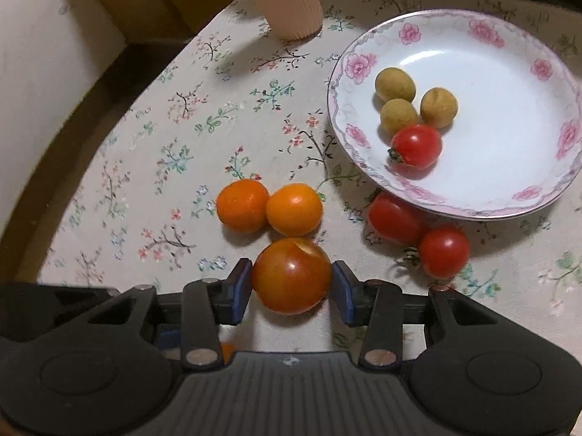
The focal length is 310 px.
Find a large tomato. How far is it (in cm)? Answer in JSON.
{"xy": [291, 273], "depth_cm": 12.3}
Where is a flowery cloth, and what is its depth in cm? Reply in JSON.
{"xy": [239, 106], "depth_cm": 26.7}
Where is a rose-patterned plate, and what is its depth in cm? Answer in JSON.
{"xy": [515, 142], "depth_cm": 15.6}
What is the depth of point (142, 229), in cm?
24.3
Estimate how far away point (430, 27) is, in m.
0.20
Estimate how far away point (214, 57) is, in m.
0.32
